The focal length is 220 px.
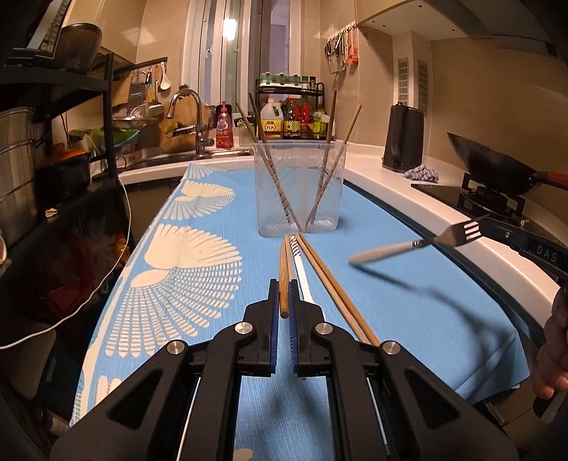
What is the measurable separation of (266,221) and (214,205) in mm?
184

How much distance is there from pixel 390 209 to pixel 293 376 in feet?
1.42

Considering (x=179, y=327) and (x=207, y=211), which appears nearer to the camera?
(x=179, y=327)

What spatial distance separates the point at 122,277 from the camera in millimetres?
232

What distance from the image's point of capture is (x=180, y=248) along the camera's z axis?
31.3 cm

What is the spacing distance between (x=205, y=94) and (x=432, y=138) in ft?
4.45

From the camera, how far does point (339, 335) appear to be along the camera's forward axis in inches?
2.79

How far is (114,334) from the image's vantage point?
155 mm

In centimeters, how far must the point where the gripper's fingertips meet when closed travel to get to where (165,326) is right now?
14.7

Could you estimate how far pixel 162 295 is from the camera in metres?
0.22

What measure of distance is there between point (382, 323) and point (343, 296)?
0.176 feet

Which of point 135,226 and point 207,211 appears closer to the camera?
point 207,211

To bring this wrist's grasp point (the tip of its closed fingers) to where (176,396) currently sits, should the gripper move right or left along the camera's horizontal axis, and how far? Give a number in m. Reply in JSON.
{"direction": "left", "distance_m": 0.031}

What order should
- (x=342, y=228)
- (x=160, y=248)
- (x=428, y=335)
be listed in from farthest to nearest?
1. (x=342, y=228)
2. (x=160, y=248)
3. (x=428, y=335)

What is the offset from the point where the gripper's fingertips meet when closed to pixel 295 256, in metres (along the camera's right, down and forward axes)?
(0.016, 0.001, 0.174)

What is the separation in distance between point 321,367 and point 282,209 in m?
0.30

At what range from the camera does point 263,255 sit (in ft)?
1.03

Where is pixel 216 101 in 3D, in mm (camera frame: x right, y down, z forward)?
(-440, -834, 1176)

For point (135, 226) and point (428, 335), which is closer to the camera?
point (428, 335)

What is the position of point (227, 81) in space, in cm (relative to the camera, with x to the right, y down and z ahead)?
(-36.7, -96.9, 113.5)

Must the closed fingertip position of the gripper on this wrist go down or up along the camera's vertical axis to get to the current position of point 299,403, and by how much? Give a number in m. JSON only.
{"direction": "down", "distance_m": 0.097}

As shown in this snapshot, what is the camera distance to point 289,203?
1.157ft

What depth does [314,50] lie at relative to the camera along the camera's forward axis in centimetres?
105.5

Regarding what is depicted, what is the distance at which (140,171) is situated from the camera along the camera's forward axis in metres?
0.67

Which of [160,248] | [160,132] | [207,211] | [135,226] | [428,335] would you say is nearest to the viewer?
[428,335]

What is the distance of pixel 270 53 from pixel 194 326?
1555 mm

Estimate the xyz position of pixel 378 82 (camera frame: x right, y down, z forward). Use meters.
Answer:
(0.458, -0.720, 0.809)
